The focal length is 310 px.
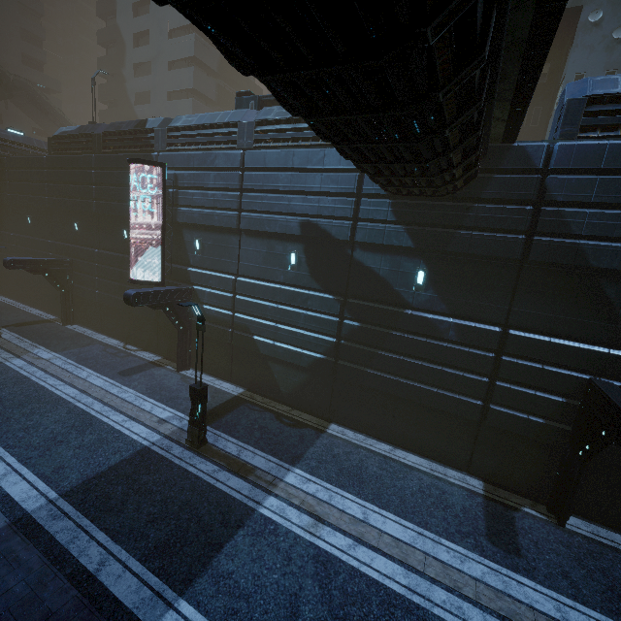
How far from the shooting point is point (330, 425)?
47.0 feet

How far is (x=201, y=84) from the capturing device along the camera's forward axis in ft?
111

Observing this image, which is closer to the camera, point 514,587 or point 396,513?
point 514,587

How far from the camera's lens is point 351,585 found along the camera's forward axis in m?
7.63

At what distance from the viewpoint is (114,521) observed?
853 cm

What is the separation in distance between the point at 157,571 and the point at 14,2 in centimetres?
6864

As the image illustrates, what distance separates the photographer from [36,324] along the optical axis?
888 inches

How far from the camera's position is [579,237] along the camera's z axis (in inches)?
377

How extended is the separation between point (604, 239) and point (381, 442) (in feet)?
34.7

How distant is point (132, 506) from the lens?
903 centimetres

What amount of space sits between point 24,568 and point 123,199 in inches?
709

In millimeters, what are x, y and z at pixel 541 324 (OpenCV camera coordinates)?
(7773, 473, 10430)

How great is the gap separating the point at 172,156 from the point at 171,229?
381 cm

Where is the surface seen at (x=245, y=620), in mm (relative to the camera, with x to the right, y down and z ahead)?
(-1411, 6677, 6688)

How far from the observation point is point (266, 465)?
11328mm

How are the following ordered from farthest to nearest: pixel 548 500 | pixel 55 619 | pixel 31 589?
1. pixel 548 500
2. pixel 31 589
3. pixel 55 619

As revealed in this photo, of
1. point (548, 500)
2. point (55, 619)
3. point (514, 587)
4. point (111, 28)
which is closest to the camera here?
point (55, 619)

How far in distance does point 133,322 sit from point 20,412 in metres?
8.60

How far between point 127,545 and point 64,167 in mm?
24117

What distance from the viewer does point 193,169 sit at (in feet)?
53.3

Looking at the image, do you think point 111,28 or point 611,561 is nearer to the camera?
point 611,561

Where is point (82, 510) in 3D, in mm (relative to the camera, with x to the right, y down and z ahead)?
(-6401, 5636, 8734)

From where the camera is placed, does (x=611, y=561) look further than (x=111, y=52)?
No
